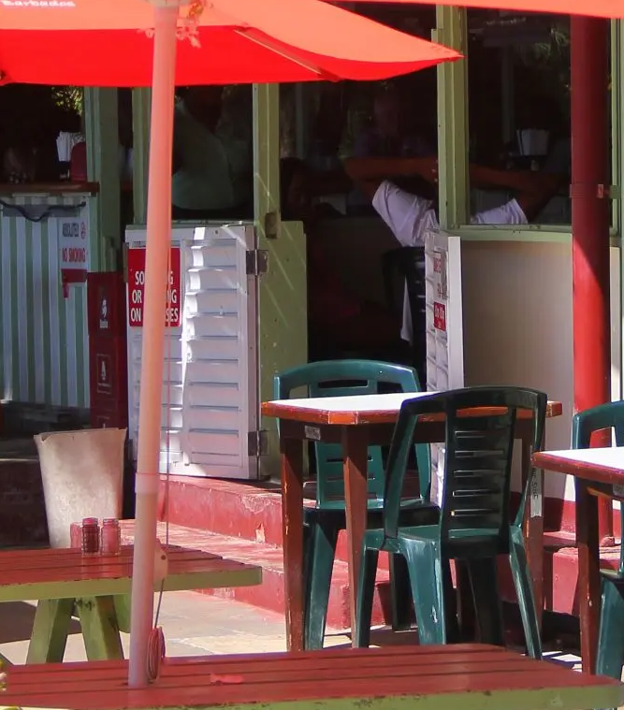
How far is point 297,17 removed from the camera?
6.10 m

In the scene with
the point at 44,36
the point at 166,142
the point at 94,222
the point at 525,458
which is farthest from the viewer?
the point at 94,222

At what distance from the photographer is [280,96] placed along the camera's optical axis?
11751mm

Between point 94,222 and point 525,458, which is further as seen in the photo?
point 94,222

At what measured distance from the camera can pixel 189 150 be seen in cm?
1223

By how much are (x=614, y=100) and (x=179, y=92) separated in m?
3.83

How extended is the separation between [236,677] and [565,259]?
5.27 meters

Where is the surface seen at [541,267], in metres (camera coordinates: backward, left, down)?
(-9.87, -0.95, -0.36)

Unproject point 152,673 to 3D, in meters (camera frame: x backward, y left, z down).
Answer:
(-4.64, 0.31, 0.61)

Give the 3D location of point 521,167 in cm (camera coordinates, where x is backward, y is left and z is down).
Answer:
(-1053, -93, -83)

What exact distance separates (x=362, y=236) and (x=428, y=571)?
496 cm

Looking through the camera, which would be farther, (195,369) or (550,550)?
(195,369)

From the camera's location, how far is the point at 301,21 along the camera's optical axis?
6078mm

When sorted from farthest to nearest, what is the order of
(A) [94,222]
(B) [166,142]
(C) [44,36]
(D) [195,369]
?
(A) [94,222]
(D) [195,369]
(C) [44,36]
(B) [166,142]

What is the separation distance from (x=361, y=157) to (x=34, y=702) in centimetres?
727

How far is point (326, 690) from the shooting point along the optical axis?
4455 mm

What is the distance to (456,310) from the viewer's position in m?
10.3

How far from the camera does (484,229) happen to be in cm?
1020

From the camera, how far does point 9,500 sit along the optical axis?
40.1ft

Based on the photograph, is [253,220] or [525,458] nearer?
[525,458]

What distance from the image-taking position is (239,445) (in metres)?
11.2

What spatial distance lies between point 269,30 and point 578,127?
3.00 metres

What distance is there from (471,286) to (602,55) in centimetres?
183
